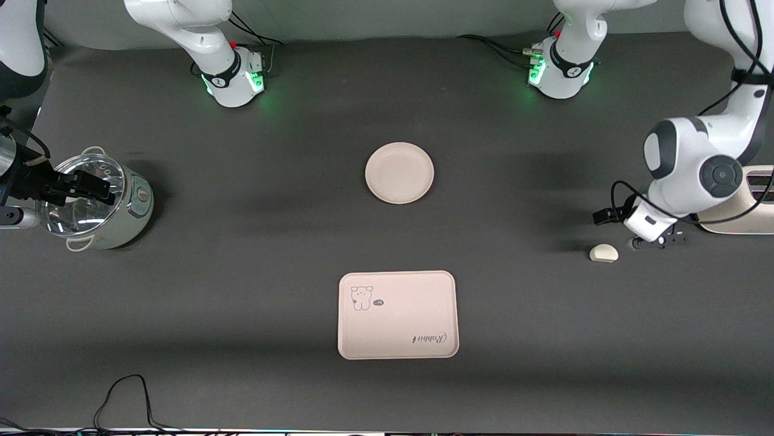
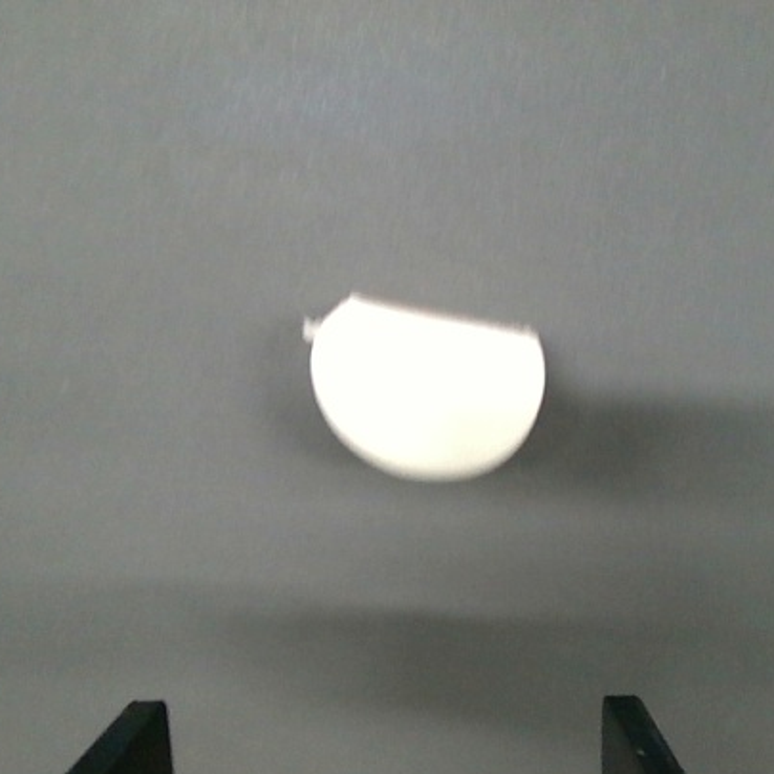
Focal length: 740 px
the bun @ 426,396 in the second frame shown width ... 0.063 m.
